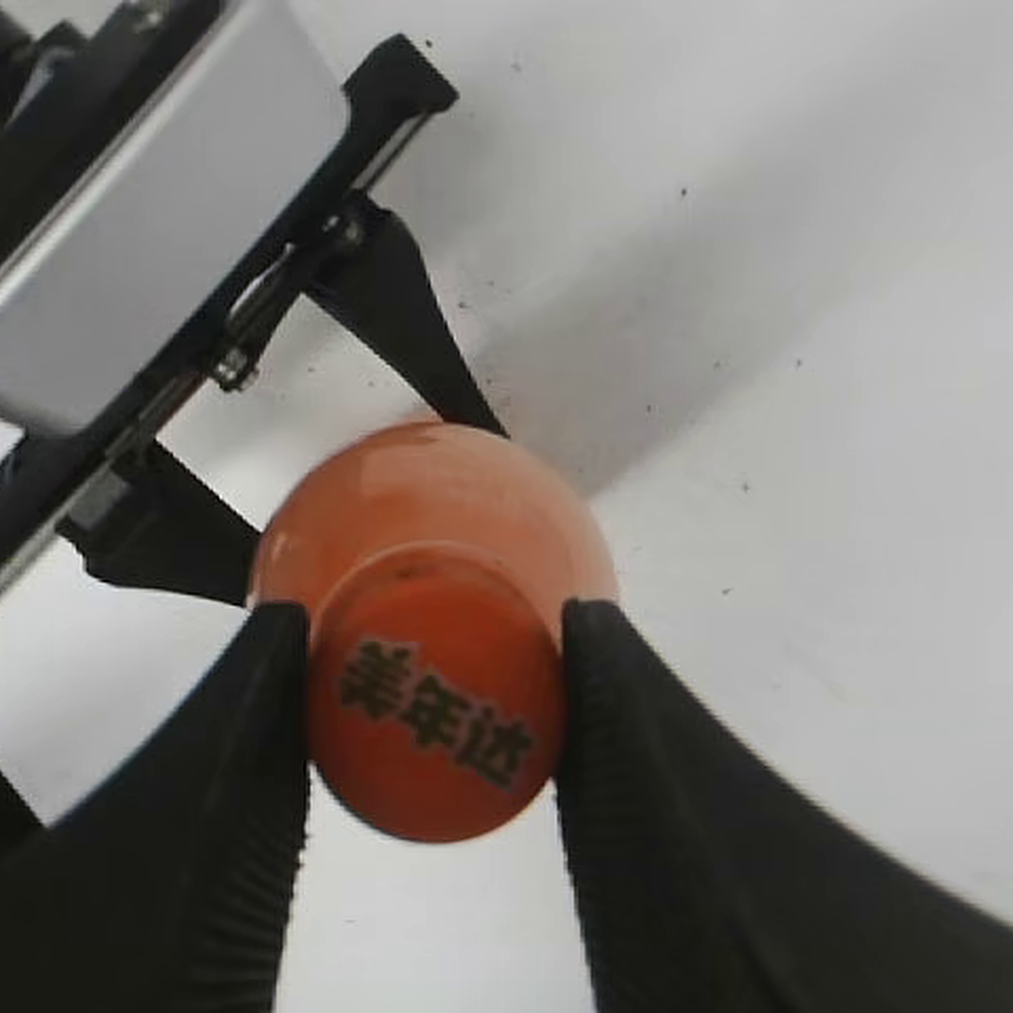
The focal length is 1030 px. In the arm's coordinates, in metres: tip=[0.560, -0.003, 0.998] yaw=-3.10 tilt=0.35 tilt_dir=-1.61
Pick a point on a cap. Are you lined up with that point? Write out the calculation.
Cap: at (433, 716)
Going straight down, the gripper lands at: (437, 685)
Offset right in the picture: about 0.000 m
Offset up in the picture: about 0.000 m
Picture right, in the arm's axes = (cos(yaw), sin(yaw)) = (cos(-3.10), sin(-3.10)) = (-0.999, -0.042)
Picture up, in the arm's axes = (-sin(yaw), cos(yaw)) = (0.042, -0.999)
Move = offset right * picture right + offset up * picture up = 0.000 * (-0.999, -0.042) + 0.000 * (0.042, -0.999) = (0.000, 0.000) m
Target = tip + move = (0.560, -0.003) + (0.000, 0.000) = (0.560, -0.003) m
Length of the move = sqrt(0.000^2 + 0.000^2) = 0.000 m
Lined up (within 0.02 m)? 0.000 < 0.02, so yes
